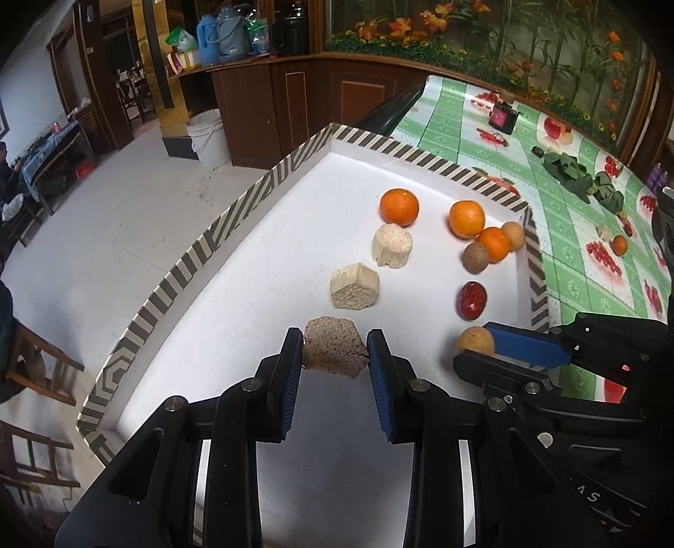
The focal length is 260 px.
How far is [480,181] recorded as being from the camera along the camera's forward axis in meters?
0.21

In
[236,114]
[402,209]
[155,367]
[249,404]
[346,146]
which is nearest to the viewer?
[249,404]

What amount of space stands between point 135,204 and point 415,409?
2.10m

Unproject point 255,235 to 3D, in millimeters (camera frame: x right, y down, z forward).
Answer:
(-60, -31, 192)

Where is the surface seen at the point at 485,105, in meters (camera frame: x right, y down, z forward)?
(0.361, -0.405, 0.440)

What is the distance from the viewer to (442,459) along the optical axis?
0.158 ft

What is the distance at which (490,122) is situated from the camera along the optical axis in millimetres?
406

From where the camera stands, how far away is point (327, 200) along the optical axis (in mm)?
220

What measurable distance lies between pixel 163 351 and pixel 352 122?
4.800 ft

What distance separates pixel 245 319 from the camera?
0.505 ft

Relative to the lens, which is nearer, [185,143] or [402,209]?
[402,209]

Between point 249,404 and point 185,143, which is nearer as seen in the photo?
point 249,404

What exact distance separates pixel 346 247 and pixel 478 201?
0.500 feet

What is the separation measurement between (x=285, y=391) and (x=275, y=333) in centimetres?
7.6

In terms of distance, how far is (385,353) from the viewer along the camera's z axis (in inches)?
3.95

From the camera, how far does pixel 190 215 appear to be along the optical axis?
134.2cm

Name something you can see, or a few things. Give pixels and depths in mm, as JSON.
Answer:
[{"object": "striped tray", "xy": [202, 247], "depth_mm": 144}, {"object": "brown chunk", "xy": [334, 348], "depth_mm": 112}]

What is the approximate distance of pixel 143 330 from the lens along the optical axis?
0.12 meters
